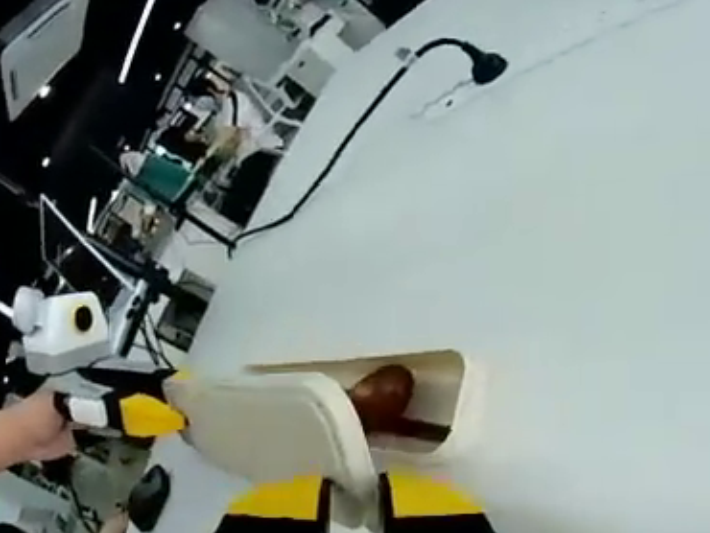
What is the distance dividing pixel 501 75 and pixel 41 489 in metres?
5.148

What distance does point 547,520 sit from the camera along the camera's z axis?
124mm

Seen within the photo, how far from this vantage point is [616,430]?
125 millimetres

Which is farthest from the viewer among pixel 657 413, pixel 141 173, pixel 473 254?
pixel 141 173

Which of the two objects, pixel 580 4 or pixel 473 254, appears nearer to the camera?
pixel 473 254

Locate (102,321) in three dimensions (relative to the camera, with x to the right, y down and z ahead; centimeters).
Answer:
(-22.3, 4.5, 30.8)

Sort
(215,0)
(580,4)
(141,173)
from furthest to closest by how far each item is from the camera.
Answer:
(215,0) → (141,173) → (580,4)

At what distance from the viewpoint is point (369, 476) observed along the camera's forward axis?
11.5 centimetres

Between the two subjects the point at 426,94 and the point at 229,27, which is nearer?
the point at 426,94

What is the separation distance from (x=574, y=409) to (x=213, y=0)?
256.04 inches

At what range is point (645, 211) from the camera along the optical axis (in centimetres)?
16.1

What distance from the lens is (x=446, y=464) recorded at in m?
0.177

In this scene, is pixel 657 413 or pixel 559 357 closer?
pixel 657 413

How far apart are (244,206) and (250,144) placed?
15.28 inches

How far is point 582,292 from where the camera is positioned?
17.1 centimetres

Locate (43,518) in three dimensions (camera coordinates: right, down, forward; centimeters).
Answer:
(-305.5, 240.1, 249.5)

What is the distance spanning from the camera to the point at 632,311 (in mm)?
146

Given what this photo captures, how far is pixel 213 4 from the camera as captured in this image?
4.831 m

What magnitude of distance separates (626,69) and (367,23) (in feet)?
13.783

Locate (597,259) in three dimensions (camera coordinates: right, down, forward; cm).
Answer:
(11.8, -0.5, 17.3)

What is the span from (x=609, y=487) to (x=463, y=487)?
70 mm

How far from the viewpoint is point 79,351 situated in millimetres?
282

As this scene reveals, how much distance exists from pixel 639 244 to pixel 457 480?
141 millimetres
